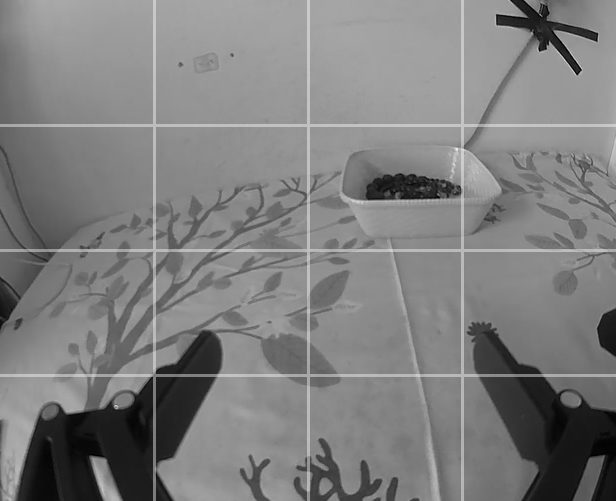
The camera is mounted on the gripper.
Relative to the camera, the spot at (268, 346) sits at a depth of 10 inches.
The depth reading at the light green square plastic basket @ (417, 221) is 12 inches.
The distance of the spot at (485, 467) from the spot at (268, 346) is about 7 inches.
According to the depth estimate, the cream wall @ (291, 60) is 14 inches from the camera.
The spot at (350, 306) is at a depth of 10 inches.
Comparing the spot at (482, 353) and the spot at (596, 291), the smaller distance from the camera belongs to the spot at (482, 353).
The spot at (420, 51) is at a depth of 13 inches.
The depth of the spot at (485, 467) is 5 inches.
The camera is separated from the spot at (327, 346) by 9 inches.
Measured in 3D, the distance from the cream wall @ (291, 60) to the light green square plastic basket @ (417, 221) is 11 inches.
